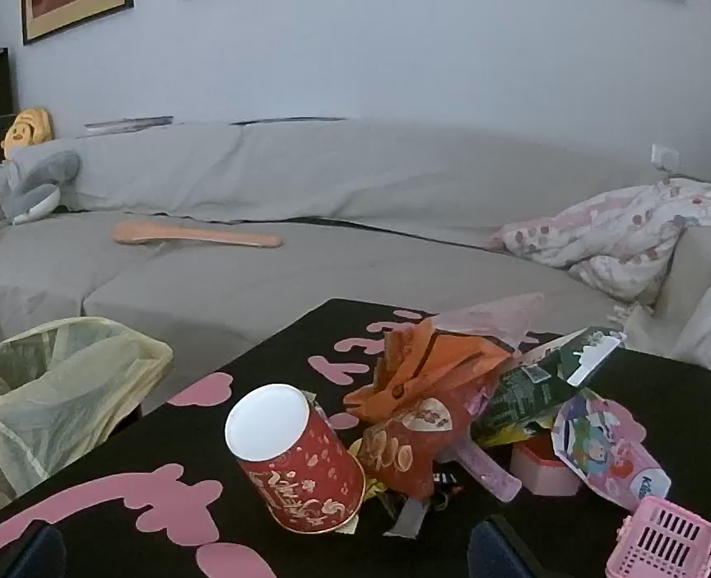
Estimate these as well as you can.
Q1. What's farther from the viewpoint: the pink basket at (655, 561) or the surface at (211, 156)? Answer in a sentence.
A1. It's the surface at (211, 156).

Q2. Find the distance between the surface at (364, 198) and the camera. Round it. Answer in a sentence.
A2. I'd say 1.3 meters.

Q3. From where the camera stands, is the surface at (290, 123) or the surface at (302, 414) closer? Tell me briefly.
A3. Should be the surface at (302, 414).

Q4. Report the depth value at the surface at (334, 226). Round it. Tell me briefly.
A4. About 1.3 meters from the camera.

Q5. Tell me the distance from the viewpoint to the surface at (631, 142). Round it. Tell me briefly.
A5. 1.2 meters.

Q6. Distance of the surface at (364, 198) relative to the pink basket at (655, 561)? Round it. Tell me briefly.
A6. Straight line: 1.1 meters.

Q7. what depth is the surface at (253, 149) at
Round it. Answer in a sentence.
A7. The depth is 1.4 meters.

